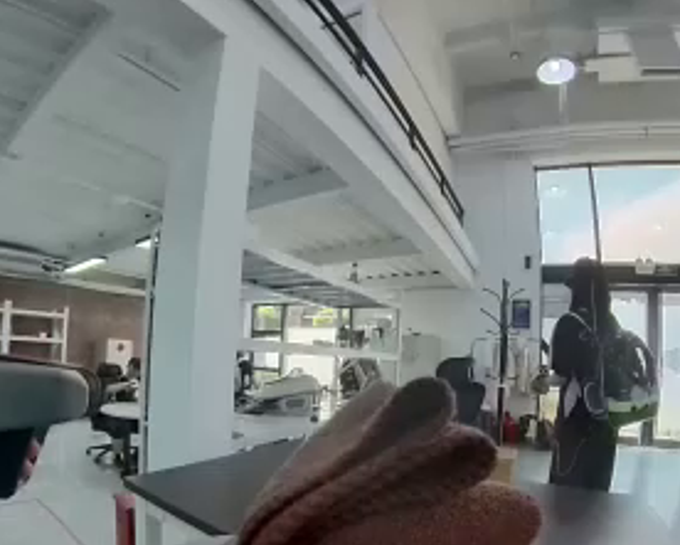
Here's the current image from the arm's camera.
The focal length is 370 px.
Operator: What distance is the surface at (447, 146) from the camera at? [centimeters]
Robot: ~628.6 centimeters
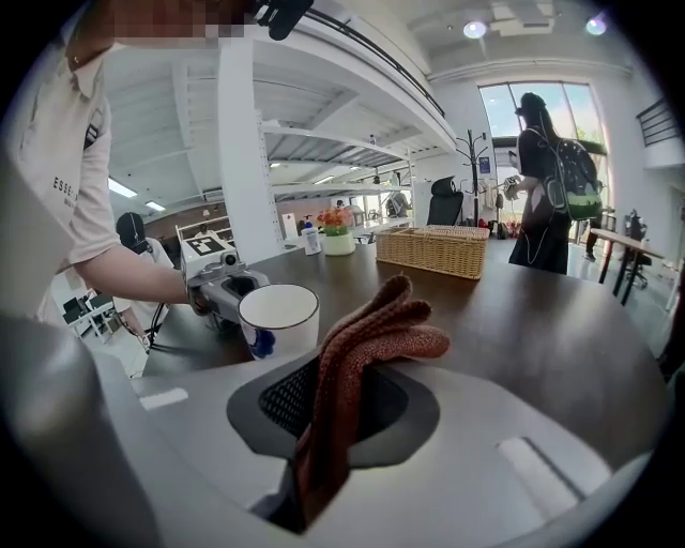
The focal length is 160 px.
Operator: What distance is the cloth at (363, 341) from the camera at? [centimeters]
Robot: ~7.8 centimeters
